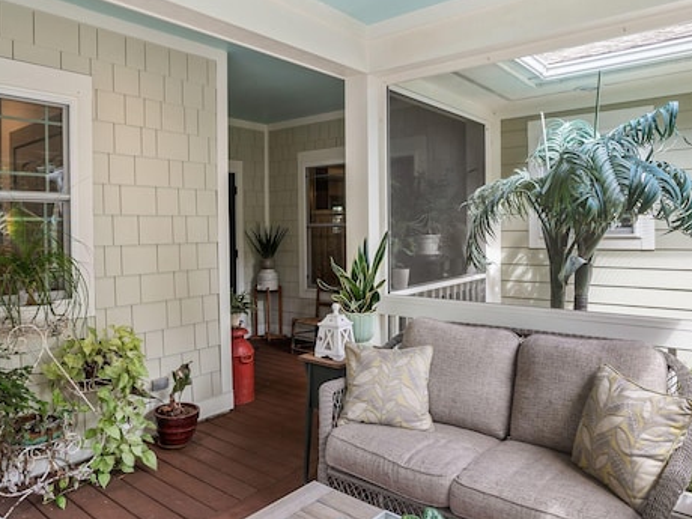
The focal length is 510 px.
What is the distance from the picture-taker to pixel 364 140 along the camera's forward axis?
372 centimetres

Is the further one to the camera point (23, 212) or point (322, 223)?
point (322, 223)

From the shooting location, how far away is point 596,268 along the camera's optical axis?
3.28m

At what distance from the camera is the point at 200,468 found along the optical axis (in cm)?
322

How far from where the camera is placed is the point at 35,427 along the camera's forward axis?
2.80 meters

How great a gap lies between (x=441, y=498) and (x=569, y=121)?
102 inches

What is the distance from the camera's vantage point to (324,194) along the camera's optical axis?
6526 millimetres

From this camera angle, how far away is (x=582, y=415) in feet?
7.49

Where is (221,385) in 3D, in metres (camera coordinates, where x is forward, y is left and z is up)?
(4.20, 1.04, -1.05)

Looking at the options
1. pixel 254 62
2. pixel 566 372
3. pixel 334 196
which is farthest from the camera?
pixel 334 196

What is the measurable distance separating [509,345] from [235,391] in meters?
2.56

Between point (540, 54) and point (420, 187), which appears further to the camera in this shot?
point (420, 187)

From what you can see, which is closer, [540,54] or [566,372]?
[566,372]

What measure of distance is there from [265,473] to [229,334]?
1.41m

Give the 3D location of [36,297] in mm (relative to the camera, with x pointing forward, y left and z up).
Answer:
(2883, 1814, -220)

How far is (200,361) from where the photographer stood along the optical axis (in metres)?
4.06

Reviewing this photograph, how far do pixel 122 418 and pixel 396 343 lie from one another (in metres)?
1.71

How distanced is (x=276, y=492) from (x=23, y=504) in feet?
4.59

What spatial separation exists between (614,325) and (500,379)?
2.48ft

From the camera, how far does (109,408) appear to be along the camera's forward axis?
2950 millimetres

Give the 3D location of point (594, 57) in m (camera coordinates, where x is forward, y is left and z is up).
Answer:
(3.41, -1.65, 1.34)

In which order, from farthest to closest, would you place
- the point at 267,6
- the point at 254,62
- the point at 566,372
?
the point at 254,62 > the point at 267,6 > the point at 566,372

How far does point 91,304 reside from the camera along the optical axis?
10.8ft
